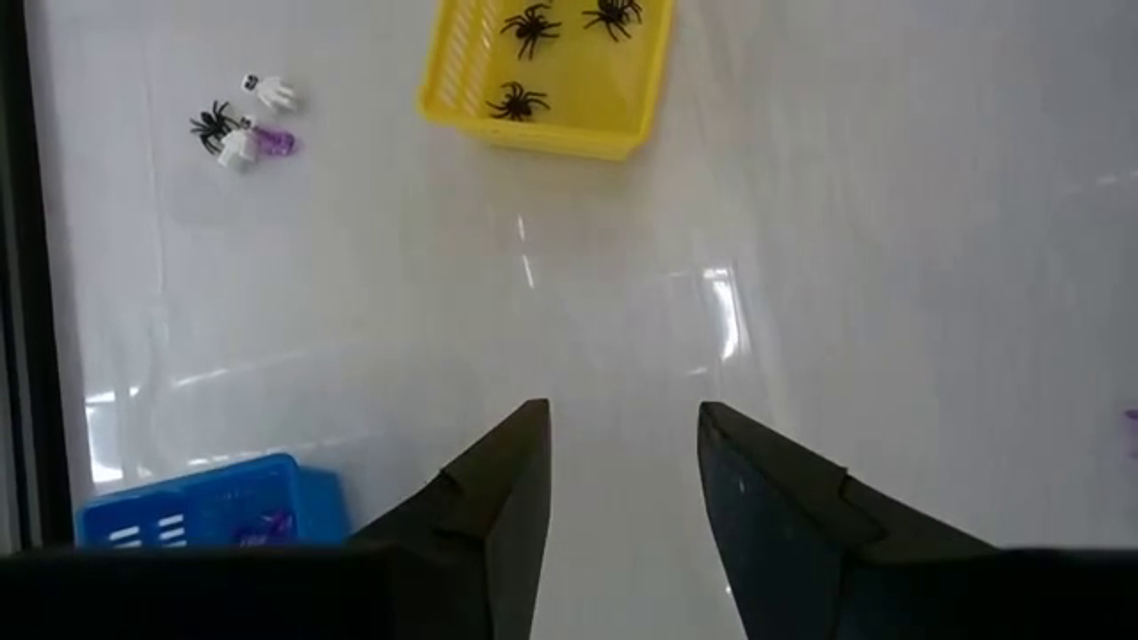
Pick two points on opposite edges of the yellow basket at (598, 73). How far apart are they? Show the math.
Actual size ≈ 11.3 cm
Edges: (433, 53), (661, 82)
Apparent size = √((661 - 433)² + (82 - 53)²) = 230 px
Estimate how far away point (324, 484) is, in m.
0.294
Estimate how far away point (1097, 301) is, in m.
0.285
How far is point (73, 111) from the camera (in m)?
0.361
